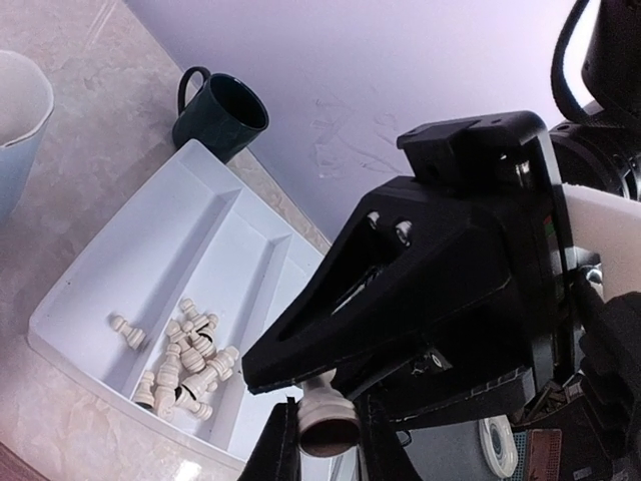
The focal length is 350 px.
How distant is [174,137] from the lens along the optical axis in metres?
0.379

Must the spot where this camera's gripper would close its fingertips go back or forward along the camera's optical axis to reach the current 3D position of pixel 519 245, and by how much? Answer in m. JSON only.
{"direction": "back", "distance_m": 0.017}

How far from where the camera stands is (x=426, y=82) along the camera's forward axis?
1.526 ft

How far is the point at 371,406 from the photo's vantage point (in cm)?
8.6

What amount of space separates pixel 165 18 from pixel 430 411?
0.677 m

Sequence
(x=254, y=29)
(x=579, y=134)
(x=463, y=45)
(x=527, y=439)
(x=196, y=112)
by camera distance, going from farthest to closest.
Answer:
(x=527, y=439), (x=254, y=29), (x=463, y=45), (x=196, y=112), (x=579, y=134)

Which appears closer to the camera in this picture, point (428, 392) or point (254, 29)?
point (428, 392)

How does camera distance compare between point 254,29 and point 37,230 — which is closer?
point 37,230

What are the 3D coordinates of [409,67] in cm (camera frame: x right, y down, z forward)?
(12.7, -25.1, 46.1)

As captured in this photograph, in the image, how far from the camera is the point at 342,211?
1.979 feet

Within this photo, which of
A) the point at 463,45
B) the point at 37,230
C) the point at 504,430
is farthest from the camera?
the point at 504,430

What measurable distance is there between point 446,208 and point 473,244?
0.013 m

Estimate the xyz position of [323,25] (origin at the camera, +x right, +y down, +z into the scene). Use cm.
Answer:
(0.2, -32.0, 45.9)

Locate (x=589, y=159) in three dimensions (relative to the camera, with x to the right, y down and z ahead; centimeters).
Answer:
(9.5, -2.9, 9.8)

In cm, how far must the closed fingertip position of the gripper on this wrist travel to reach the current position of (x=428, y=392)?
3.1

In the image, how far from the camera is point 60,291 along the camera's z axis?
0.202 meters

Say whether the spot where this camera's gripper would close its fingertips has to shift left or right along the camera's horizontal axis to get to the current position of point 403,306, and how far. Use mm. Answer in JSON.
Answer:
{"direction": "right", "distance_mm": 19}

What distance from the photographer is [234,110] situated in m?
0.406

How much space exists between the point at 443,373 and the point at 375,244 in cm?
4.8

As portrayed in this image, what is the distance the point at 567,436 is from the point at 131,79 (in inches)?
77.94

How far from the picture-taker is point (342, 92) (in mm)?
506

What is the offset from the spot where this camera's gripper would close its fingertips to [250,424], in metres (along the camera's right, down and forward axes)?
(-0.063, 0.109, 0.182)

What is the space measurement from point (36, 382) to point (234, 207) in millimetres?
282

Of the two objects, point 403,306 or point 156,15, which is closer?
point 403,306

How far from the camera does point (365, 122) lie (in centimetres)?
52.1

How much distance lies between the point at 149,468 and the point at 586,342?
26.3 cm

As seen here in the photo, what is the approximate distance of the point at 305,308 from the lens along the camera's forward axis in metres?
0.108
